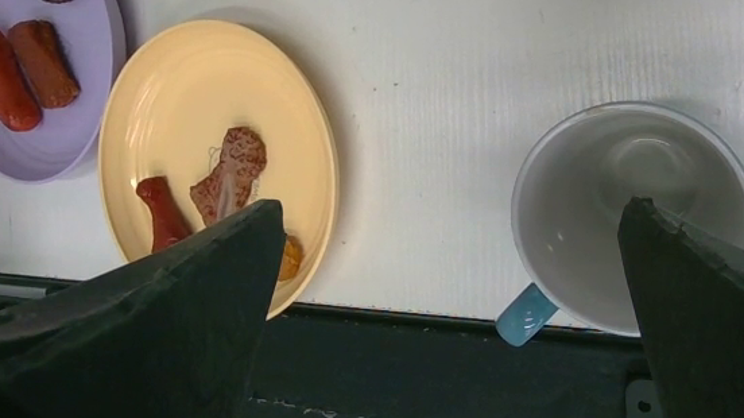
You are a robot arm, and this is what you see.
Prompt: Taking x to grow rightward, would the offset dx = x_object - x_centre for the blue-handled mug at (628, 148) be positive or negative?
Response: Positive.

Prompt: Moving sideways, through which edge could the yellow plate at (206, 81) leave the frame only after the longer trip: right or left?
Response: Right.

